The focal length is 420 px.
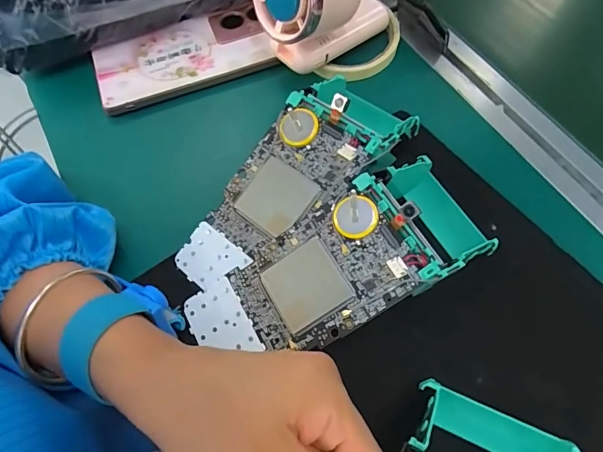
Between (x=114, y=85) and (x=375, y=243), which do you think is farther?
(x=114, y=85)

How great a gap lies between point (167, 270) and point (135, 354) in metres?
0.094

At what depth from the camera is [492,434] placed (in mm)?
212

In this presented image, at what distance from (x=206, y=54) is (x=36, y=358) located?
256 millimetres

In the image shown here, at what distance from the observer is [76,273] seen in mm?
219

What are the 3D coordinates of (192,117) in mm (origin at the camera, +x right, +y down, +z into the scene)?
(-93, -92, 358)

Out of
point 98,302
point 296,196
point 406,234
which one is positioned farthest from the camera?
point 296,196

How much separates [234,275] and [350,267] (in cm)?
6.8

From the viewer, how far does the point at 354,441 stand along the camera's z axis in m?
0.174

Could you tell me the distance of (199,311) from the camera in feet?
0.815

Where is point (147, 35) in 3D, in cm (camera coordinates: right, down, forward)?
(-12.9, -16.0, 35.4)

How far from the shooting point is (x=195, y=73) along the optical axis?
339 millimetres

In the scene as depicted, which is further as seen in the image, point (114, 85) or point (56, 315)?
point (114, 85)

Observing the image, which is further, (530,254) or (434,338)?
(530,254)

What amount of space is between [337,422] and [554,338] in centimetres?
14.9

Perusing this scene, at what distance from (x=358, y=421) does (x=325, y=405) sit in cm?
1.7

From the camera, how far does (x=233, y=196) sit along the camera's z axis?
266 millimetres

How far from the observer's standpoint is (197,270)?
261 mm

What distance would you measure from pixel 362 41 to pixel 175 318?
0.871 feet

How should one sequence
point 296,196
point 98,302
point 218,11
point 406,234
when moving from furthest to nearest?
1. point 218,11
2. point 296,196
3. point 406,234
4. point 98,302

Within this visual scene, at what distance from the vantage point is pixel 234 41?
0.358m

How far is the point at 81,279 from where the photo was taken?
22.1 cm

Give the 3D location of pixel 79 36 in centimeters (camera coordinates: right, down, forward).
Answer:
(-17.5, -15.0, 33.1)
